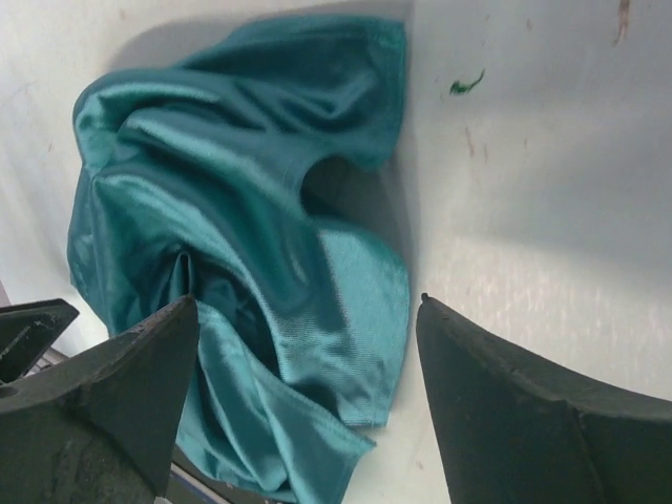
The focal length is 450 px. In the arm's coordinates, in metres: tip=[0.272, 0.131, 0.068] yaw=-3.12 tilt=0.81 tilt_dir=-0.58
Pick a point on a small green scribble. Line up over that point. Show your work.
Small green scribble: pixel (457, 89)
Where the gripper would land: (392, 249)
Error right in the image ≈ 0.016 m
Error up in the image ≈ 0.064 m
Image right, in the arm's axes = (cos(yaw), sin(yaw)) = (cos(-3.12), sin(-3.12)) = (-1.000, -0.022)
Image up, in the arm's axes = (-sin(yaw), cos(yaw)) = (0.022, -1.000)
Move = error right × image right + error up × image up = 0.016 × (-1.000, -0.022) + 0.064 × (0.022, -1.000) = (-0.015, -0.064) m
Target = tip + move = (0.272, 0.131) + (-0.015, -0.064) = (0.257, 0.067) m
Distance to move = √((-0.015)² + (-0.064)²) = 0.066 m
Lined up to begin with (within 0.02 m)? 0.066 ≥ 0.02, so no
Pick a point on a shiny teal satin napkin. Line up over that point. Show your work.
Shiny teal satin napkin: pixel (207, 131)
Where the gripper would land: (392, 249)
Error right in the image ≈ -0.068 m
Error up in the image ≈ 0.043 m
Image right, in the arm's axes = (cos(yaw), sin(yaw)) = (cos(-3.12), sin(-3.12)) = (-1.000, -0.022)
Image up, in the arm's axes = (-sin(yaw), cos(yaw)) = (0.022, -1.000)
Move = error right × image right + error up × image up = -0.068 × (-1.000, -0.022) + 0.043 × (0.022, -1.000) = (0.069, -0.042) m
Target = tip + move = (0.272, 0.131) + (0.069, -0.042) = (0.341, 0.089) m
Distance to move = √(0.069² + (-0.042)²) = 0.081 m
Lined up to begin with (within 0.02 m)? 0.081 ≥ 0.02, so no
